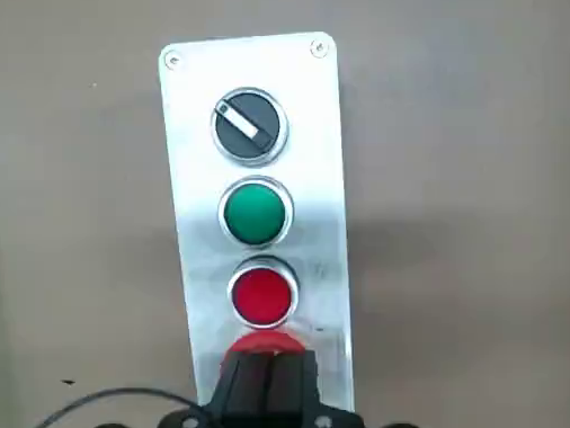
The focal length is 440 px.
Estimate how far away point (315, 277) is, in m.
0.183
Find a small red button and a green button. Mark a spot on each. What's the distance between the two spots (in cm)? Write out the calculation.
Small red button: pixel (263, 291), depth: about 17.3 cm
Green button: pixel (255, 211), depth: about 17.0 cm
Gap across the image: about 3.2 cm
Depth gap = 17.3 - 17.0 = 0.3 cm
Distance = sqrt(gap across the image^2 + depth gap^2) = sqrt(3.2^2 + 0.3^2) = 3.2 cm
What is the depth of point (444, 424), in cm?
26.6
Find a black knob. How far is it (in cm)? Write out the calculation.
Location: (249, 121)
Edge pixels: (250, 89), (250, 165)
Size in pixels = 165 - 89 = 76 px
Actual size: about 2.8 cm
Distance = focal length * actual size / size in pixels = 440 * 2.8 / 76 = 16.2 cm
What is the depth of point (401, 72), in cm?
23.3
